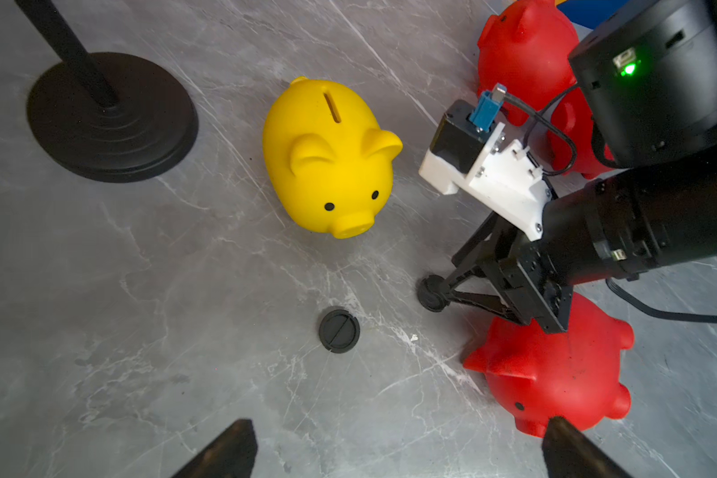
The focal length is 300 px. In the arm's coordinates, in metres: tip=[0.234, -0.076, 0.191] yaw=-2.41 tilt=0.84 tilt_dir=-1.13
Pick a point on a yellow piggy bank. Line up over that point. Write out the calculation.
Yellow piggy bank: at (330, 158)
Going straight down, the gripper lands at: (338, 396)
Gap right in the picture ≈ -0.027 m
Gap up in the picture ≈ 0.145 m
Picture right, in the arm's axes = (cos(yaw), sin(yaw)) = (cos(-2.41), sin(-2.41)) = (-0.744, -0.668)
Picture up, in the arm's axes = (-sin(yaw), cos(yaw)) = (0.668, -0.744)
Move = gap right × picture right + gap up × picture up = -0.027 × (-0.744, -0.668) + 0.145 × (0.668, -0.744) = (0.117, -0.090) m
New position = tip + move = (0.234, -0.076) + (0.117, -0.090) = (0.351, -0.166) m
Length of the move = √(0.117² + (-0.090)²) = 0.148 m
Lined up before the move (within 0.02 m)? 0.148 ≥ 0.02, so no
